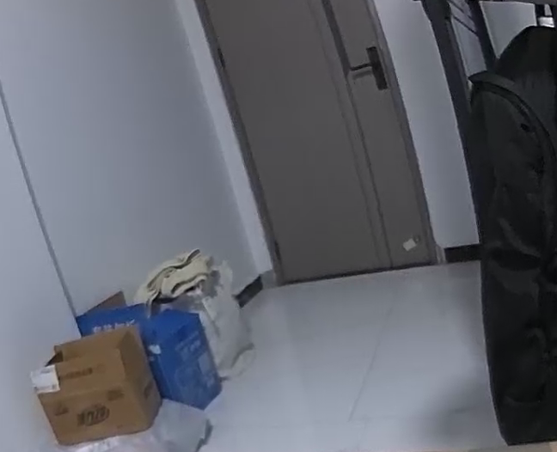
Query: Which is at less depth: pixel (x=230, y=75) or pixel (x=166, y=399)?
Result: pixel (x=166, y=399)
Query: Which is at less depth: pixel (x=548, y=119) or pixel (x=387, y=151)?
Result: pixel (x=548, y=119)
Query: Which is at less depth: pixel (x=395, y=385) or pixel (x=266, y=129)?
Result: pixel (x=395, y=385)
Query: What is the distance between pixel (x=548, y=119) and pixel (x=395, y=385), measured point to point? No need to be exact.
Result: ~1.1 m
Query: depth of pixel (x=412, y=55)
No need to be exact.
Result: ~2.4 m
